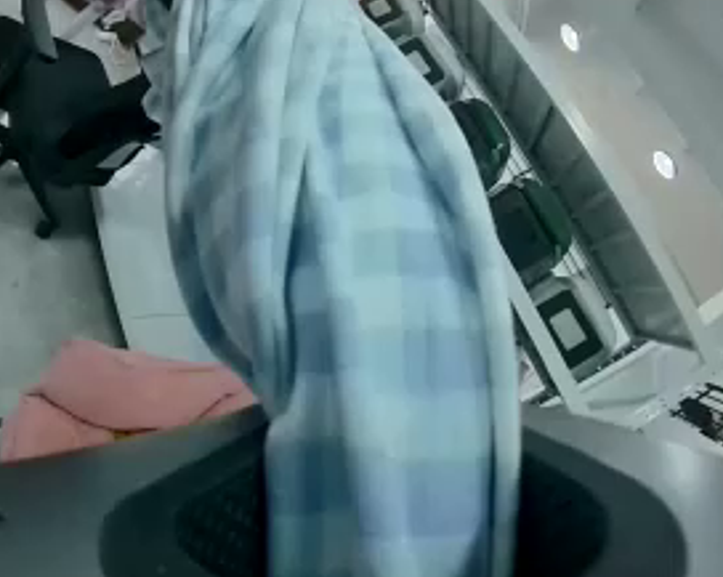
How far back from the lens is point (423, 296) (m)?
Roughly 0.09 m from the viewpoint.
Please give distance of point (466, 312) from point (139, 206). (Unit: m)
Around 1.96 m.
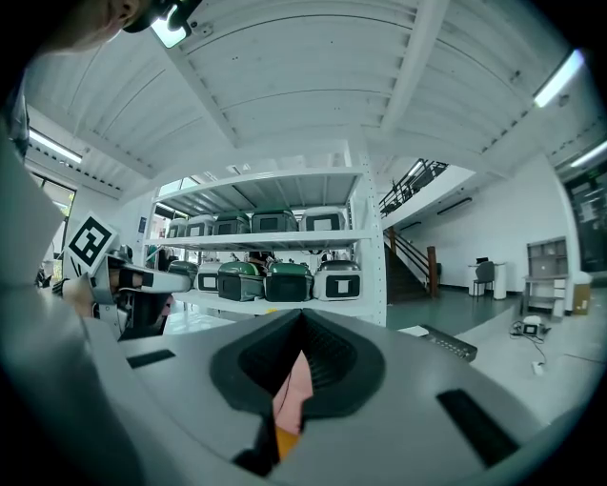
How far back from the lens is point (407, 162) (m)?
Roughly 3.41 m from the viewpoint.
Please give distance of point (390, 296) from point (425, 246). (Unit: m)
Around 2.31 m.
